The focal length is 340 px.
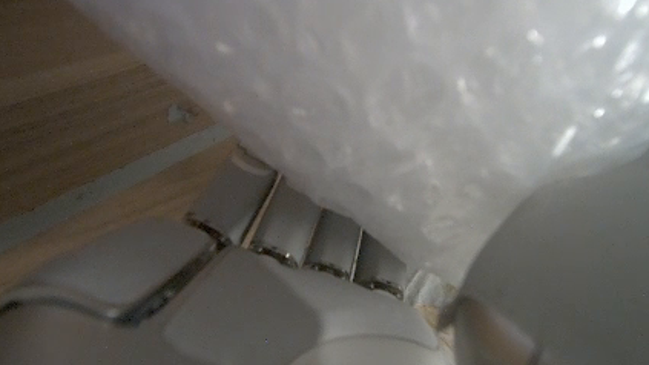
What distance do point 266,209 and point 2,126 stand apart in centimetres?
19.4

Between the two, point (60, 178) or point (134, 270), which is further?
point (60, 178)

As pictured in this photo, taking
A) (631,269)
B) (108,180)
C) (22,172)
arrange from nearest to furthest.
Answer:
1. (631,269)
2. (22,172)
3. (108,180)

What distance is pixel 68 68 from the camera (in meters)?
0.213

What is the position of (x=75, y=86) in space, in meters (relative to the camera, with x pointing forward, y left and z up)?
(0.221, 0.150, 0.053)

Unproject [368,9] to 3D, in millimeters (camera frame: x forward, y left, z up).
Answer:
(60, -8, 28)

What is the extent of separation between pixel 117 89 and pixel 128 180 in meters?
0.067

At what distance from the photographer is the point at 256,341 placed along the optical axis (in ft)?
0.201

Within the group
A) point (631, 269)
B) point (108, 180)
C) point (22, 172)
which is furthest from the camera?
point (108, 180)

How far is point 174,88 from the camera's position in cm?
26.5

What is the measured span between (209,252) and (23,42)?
0.193 m

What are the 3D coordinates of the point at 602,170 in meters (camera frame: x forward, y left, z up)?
(0.065, -0.056, 0.002)

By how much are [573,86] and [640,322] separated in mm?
39

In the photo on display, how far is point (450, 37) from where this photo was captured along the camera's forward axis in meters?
0.060

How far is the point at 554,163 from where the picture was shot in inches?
2.63

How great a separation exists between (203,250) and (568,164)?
0.079 m

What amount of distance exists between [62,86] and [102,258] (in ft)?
0.646

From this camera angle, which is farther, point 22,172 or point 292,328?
point 22,172

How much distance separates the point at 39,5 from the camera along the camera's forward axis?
0.191 m

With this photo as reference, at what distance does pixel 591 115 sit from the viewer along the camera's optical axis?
63 mm

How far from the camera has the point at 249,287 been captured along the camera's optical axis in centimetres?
7.1

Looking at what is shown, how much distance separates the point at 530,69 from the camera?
0.200 ft

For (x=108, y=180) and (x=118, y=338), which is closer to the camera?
(x=118, y=338)
